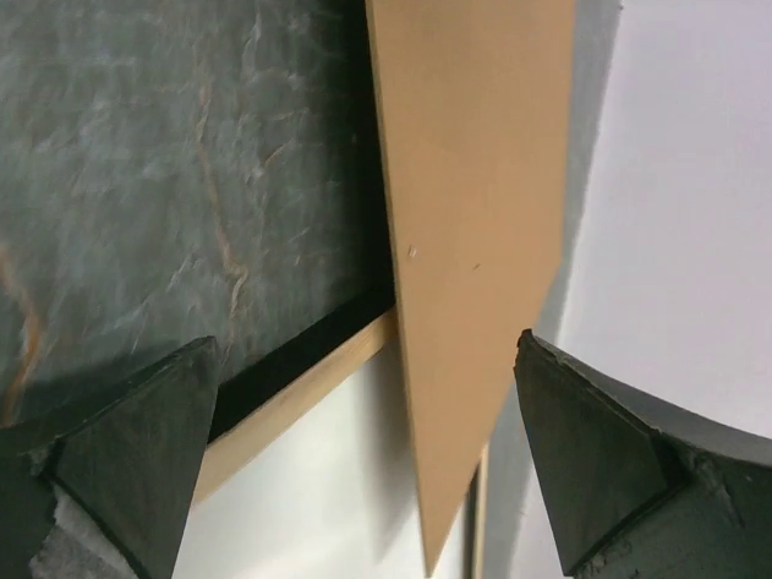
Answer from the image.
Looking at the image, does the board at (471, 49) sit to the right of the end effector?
yep
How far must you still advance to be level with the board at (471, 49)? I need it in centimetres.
16.2cm
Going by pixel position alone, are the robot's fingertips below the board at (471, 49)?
yep
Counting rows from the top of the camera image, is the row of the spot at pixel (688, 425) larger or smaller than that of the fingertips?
larger
